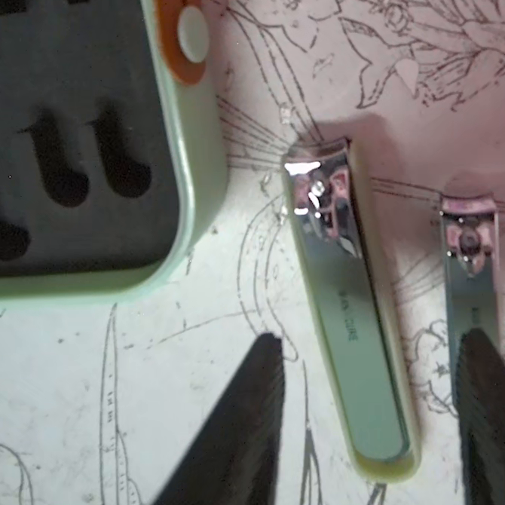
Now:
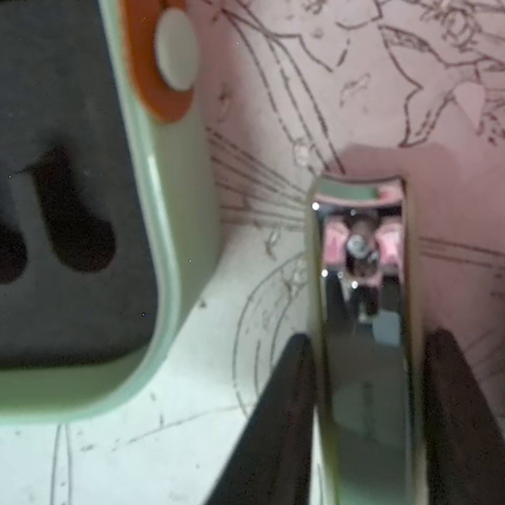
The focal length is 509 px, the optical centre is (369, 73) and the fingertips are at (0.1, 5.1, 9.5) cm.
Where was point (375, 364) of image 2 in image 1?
[345, 278]
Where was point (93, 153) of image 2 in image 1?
[135, 112]
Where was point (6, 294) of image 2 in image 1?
[73, 215]
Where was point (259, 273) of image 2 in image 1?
[256, 207]
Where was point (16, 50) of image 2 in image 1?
[82, 38]
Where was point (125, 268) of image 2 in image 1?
[157, 194]
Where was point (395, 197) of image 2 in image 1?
[343, 152]
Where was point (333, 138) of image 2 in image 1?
[308, 102]
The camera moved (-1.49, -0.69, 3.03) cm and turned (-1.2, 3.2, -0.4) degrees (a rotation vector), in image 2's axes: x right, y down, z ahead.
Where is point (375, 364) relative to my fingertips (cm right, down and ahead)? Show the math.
Same point in image 1: (345, 278)
Lens distortion: small
Corrected for the turn = (345, 278) rotated by (1.2, -3.2, 0.4) degrees = (315, 266)
Shift in y = 266 - 364 = -98 px
Pixels from centre = 266 - 73 = 193 px
Depth = (focal length · move down - pixels from centre · move ahead) / shift = (509 · (-0.69) - 193 · 3.03) / (-98) = (-351.21 - 584.79) / (-98) = -936 / (-98) = 9.6 cm
Right of the camera ≈ 0.1 cm
Down from the camera ≈ 5.1 cm
From the fingertips = (right, down, depth) - fingertips = (0.1, 5.1, 9.6) - (0.1, 5.1, 9.5) = (0.0, 0.0, 0.1) cm
Between the fingers? yes
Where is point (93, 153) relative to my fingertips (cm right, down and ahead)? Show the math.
Same point in image 1: (135, 112)
Lens distortion: small
Corrected for the turn = (135, 112) rotated by (1.2, -3.2, 0.4) degrees = (100, 100)
Shift in y = 100 - 153 = -53 px
Pixels from centre = 100 - 73 = 27 px
Depth = (focal length · move down - pixels from centre · move ahead) / shift = (509 · (-0.69) - 27 · 3.03) / (-53) = (-351.21 - 81.81) / (-53) = -433.02 / (-53) = 8.2 cm
Right of the camera = (x - centre x) · depth / focal length = (93 - 369) · 8.2 / 509 = -4.4 cm
Down from the camera = (y - centre y) · depth / focal length = (153 - 73) · 8.2 / 509 = 1.3 cm
From the fingertips = (right, down, depth) - fingertips = (-4.4, 1.3, 8.2) - (0.1, 5.1, 9.5) = (-4.5, -3.8, -1.3) cm
Between the fingers? no
